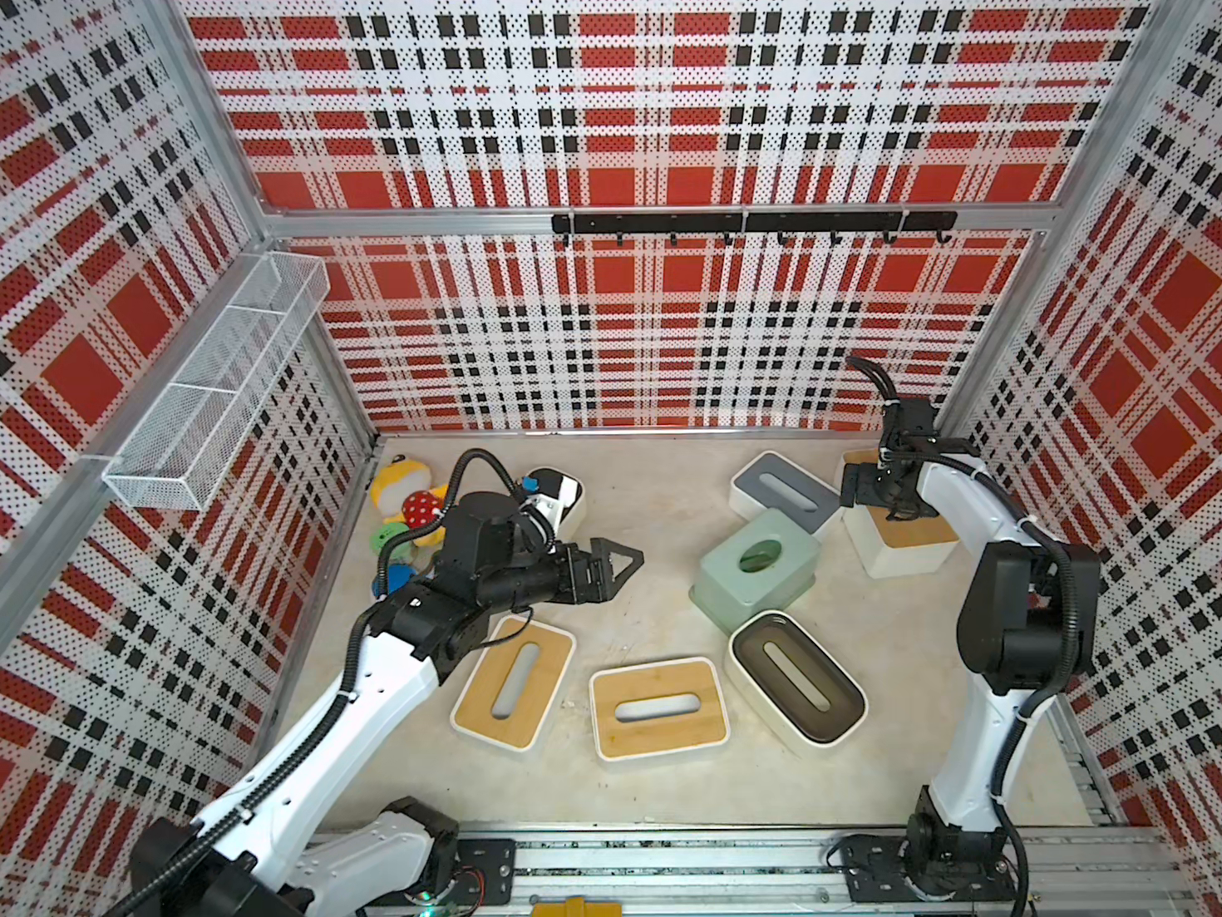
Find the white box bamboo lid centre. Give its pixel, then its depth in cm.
(675, 705), 87.3 cm
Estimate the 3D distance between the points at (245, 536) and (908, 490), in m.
0.920
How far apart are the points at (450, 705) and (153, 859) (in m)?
0.449
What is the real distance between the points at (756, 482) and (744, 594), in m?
0.261
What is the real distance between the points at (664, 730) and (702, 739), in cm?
5.2
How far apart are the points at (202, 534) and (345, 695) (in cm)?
49.1
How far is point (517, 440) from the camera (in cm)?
129.3
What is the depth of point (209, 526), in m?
0.817
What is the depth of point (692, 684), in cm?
85.2
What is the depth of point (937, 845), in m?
0.657
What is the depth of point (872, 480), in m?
0.908
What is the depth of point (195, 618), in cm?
78.9
